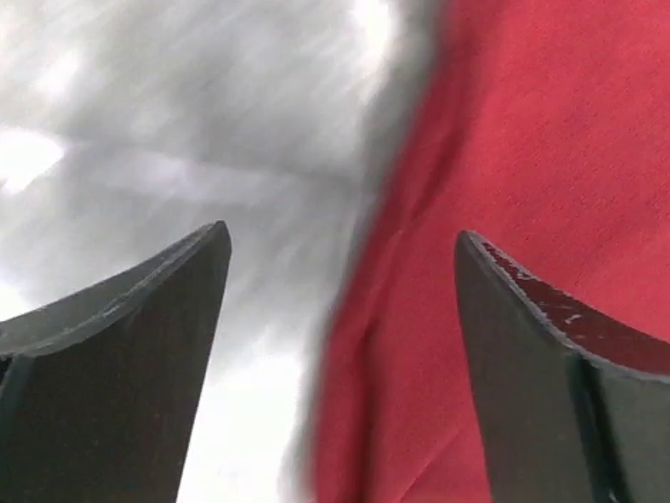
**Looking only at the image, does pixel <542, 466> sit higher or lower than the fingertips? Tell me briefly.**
Pixel <542, 466> is lower in the image.

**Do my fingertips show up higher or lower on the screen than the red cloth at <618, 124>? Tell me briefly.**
The fingertips are lower in the photo.

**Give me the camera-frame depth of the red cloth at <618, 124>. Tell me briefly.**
0.220 meters or so.

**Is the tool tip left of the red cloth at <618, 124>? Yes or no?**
yes

